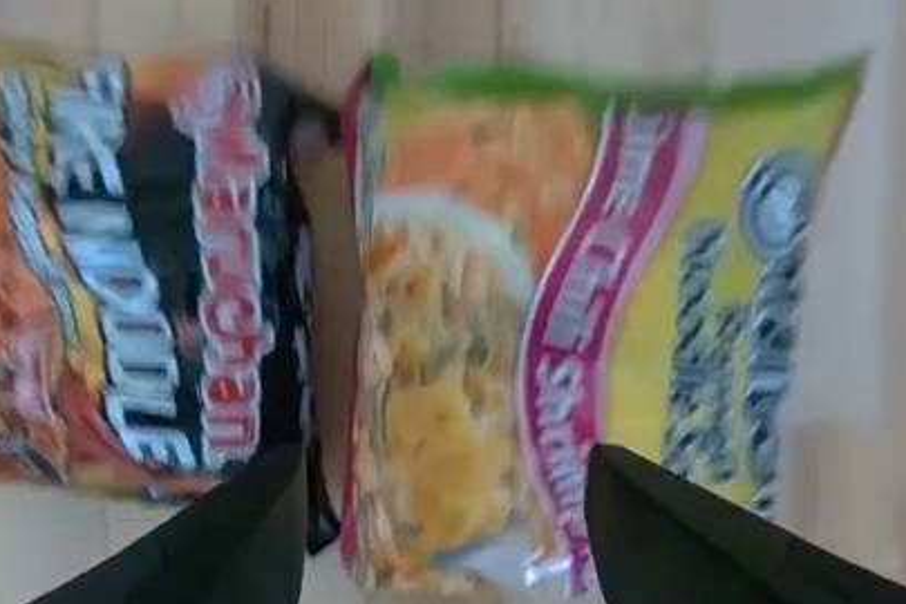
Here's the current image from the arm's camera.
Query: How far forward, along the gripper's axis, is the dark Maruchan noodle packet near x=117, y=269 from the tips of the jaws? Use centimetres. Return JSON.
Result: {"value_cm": 6.8}
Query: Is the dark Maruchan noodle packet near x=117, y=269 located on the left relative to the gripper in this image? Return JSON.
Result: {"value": true}
